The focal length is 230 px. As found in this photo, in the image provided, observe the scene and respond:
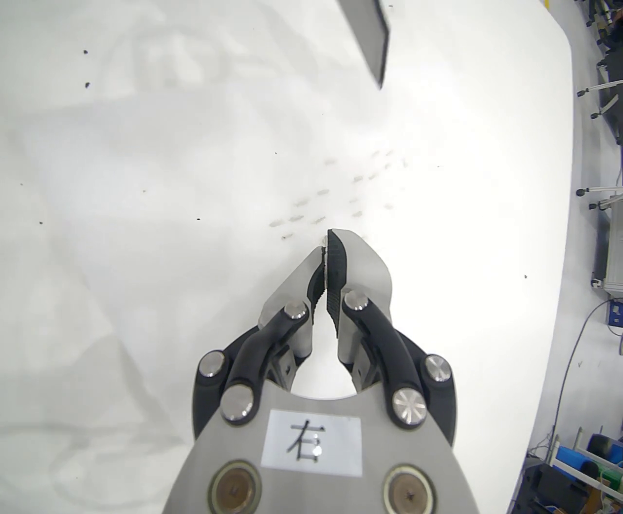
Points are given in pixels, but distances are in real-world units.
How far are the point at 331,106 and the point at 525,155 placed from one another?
651 mm

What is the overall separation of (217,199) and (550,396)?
2.90 meters

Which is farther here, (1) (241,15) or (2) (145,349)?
(1) (241,15)

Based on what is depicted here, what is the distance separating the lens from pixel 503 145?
665 mm

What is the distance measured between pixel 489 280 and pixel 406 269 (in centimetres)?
27.7

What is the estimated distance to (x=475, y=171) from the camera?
0.63 metres

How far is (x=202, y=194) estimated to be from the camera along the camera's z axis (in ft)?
1.43

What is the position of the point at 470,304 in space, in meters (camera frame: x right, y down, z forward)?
(0.415, 0.171, 0.595)

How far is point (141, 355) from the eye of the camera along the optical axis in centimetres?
38.9

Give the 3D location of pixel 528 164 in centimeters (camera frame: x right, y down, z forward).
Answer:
(67.7, -23.7, 69.0)

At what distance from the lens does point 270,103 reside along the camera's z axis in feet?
1.58

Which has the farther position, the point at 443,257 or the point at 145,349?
the point at 443,257

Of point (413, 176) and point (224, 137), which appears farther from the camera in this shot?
point (413, 176)

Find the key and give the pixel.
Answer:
[324, 240]

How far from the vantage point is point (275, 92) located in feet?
1.60

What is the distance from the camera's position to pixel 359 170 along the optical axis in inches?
20.84

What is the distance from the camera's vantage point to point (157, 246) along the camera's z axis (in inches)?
16.13

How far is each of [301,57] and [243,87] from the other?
0.16 m
